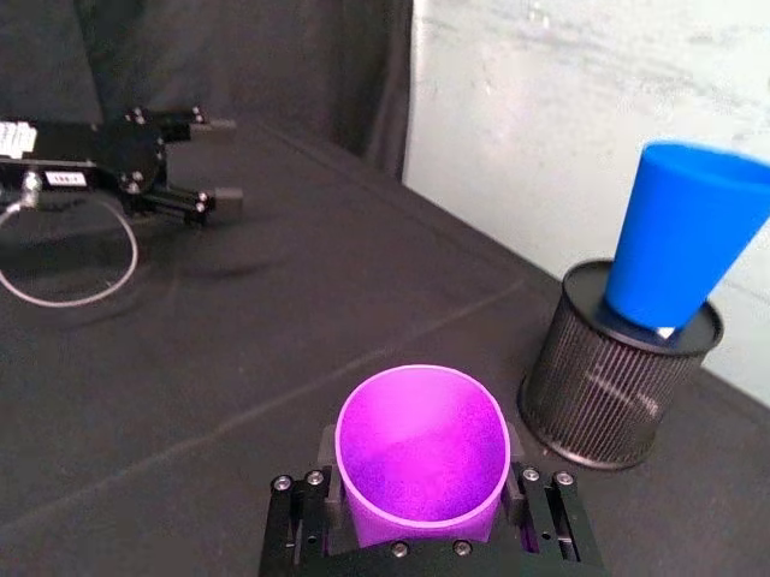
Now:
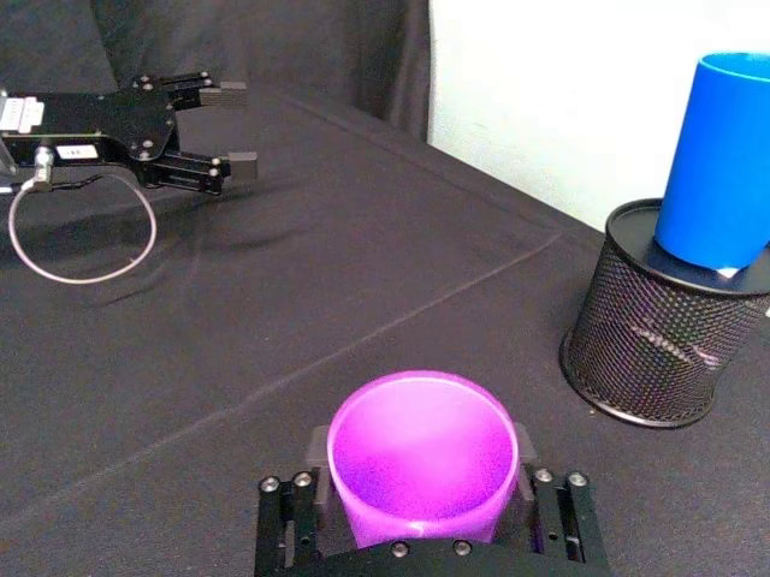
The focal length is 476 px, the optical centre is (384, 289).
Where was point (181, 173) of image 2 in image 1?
[168, 205]
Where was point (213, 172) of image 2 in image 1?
[200, 206]
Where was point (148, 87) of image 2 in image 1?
[141, 120]
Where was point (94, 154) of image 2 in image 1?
[82, 181]
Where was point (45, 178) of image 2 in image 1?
[31, 202]
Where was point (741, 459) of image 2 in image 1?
[675, 500]
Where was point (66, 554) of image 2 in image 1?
out of view
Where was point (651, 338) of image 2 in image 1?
[600, 385]
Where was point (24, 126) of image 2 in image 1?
[16, 152]
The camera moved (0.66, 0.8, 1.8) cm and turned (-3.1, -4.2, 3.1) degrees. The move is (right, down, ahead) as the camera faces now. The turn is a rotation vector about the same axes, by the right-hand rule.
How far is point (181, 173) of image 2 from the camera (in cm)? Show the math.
Match in image 1: (168, 205)
Lens distortion: small
Corrected for the turn = (168, 205) rotated by (3.1, 4.2, -3.1) degrees = (202, 192)
Disparity in x = 202 - 181 = 21 px
Pixels from centre = 202 - 384 = -182 px
Depth = (focal length * move right - pixels from centre * move ahead) / disparity = (476 * 0.66 - (-182) * 1.8) / 21 = (314.16 - (-327.6)) / 21 = 641.76 / 21 = 30.6 cm
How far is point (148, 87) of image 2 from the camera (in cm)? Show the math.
Match in image 1: (141, 120)
Lens distortion: small
Corrected for the turn = (141, 120) rotated by (3.1, 4.2, -3.1) degrees = (170, 109)
Disparity in x = 170 - 148 = 22 px
Pixels from centre = 170 - 384 = -214 px
Depth = (focal length * move right - pixels from centre * move ahead) / disparity = (476 * 0.66 - (-214) * 1.8) / 22 = (314.16 - (-385.2)) / 22 = 699.36 / 22 = 31.8 cm
